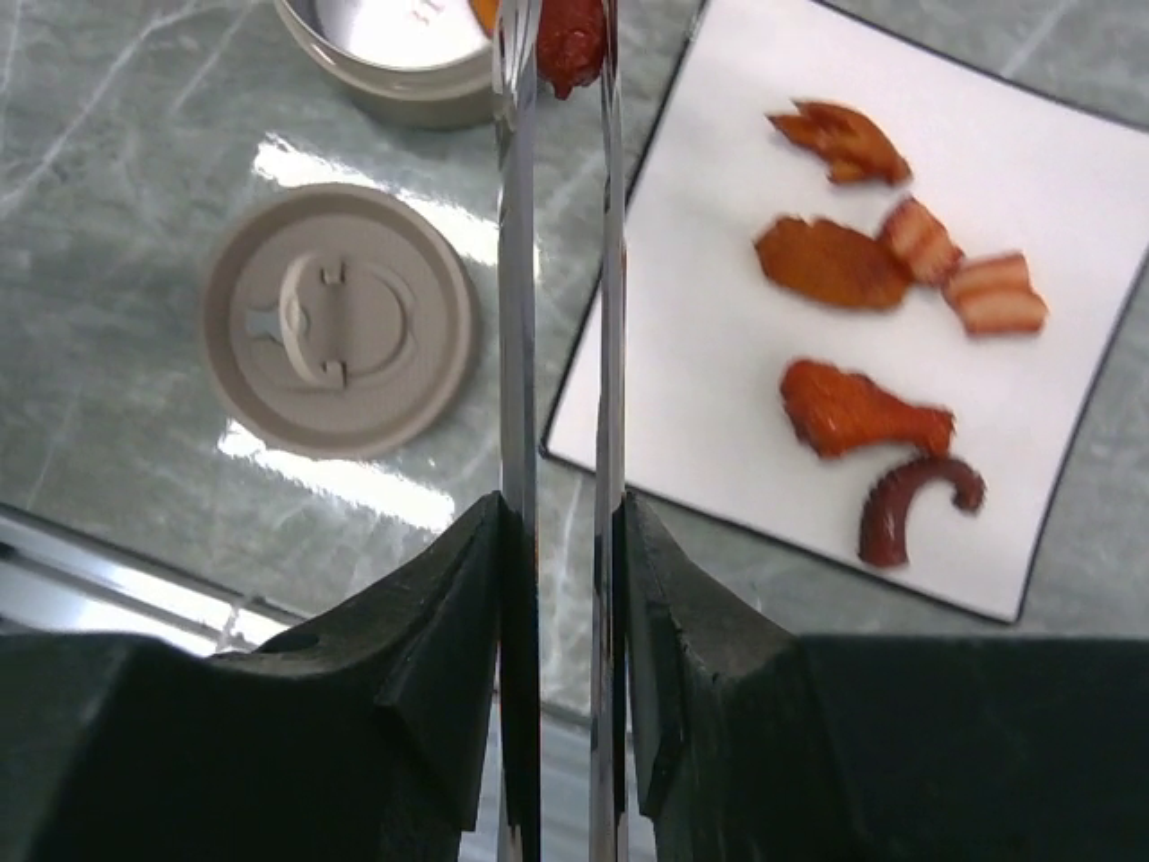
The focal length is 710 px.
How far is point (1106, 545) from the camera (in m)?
0.316
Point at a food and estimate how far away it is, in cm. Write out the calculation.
Position in the image: (839, 412)
Opposite edges: (783, 397), (948, 449)
Apparent size = sqrt((948 - 783)**2 + (449 - 397)**2) = 173 px
Real size ~ 7.1 cm
Depth = focal length * real size / apparent size = 710 * 7.1 / 173 = 29.1 cm
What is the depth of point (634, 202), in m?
0.290
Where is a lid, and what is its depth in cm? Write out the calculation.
Position in the image: (342, 318)
Opposite edges: (238, 226), (434, 421)
Apparent size = sqrt((434 - 238)**2 + (421 - 226)**2) = 276 px
Real size ~ 11.3 cm
Depth = focal length * real size / apparent size = 710 * 11.3 / 276 = 29.1 cm
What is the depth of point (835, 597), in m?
0.315
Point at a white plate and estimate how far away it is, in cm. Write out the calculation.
Position in the image: (1024, 171)
Opposite edges: (777, 538), (949, 62)
Apparent size = sqrt((949 - 777)**2 + (538 - 62)**2) = 506 px
Real size ~ 21.2 cm
Depth = focal length * real size / apparent size = 710 * 21.2 / 506 = 29.7 cm
